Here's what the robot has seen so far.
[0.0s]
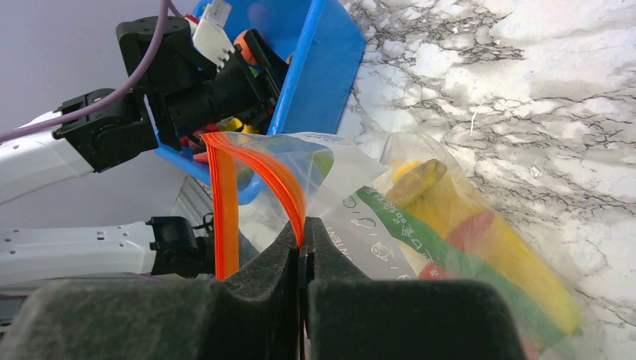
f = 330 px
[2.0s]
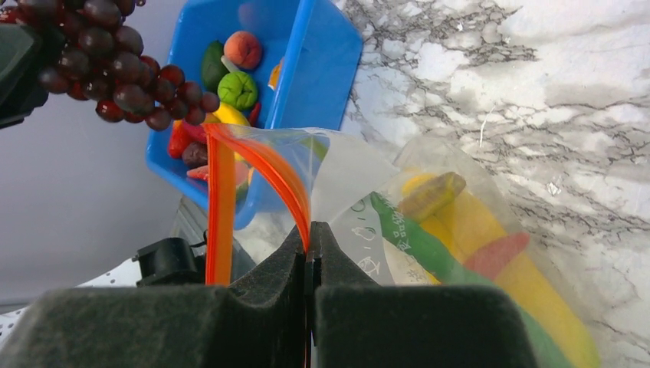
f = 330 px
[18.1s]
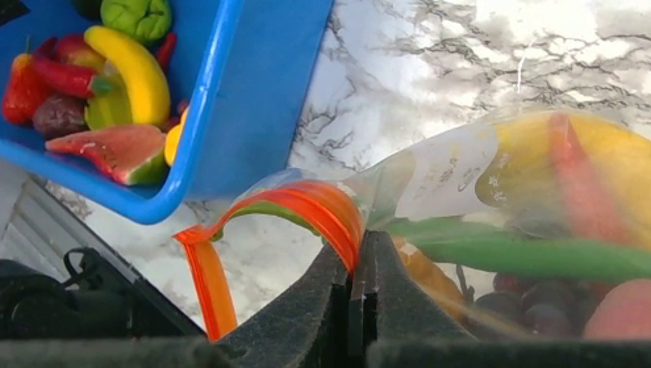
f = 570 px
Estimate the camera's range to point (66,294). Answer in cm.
52.4
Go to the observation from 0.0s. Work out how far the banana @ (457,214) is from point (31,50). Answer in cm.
68.9
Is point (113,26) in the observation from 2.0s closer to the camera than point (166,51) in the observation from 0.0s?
Yep.
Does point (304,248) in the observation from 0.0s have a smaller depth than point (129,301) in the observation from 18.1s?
Yep.
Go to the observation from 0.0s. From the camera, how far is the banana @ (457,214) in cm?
30.3
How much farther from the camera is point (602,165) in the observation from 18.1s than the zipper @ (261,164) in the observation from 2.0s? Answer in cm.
14.3
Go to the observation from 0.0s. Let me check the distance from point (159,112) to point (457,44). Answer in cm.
34.4
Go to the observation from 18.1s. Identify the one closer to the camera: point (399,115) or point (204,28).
point (399,115)
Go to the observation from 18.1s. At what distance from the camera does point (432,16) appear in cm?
43.2
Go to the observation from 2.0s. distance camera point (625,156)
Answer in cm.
24.0
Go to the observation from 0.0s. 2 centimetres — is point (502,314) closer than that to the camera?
Nope.
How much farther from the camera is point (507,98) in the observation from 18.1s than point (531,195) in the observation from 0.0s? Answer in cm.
9.1
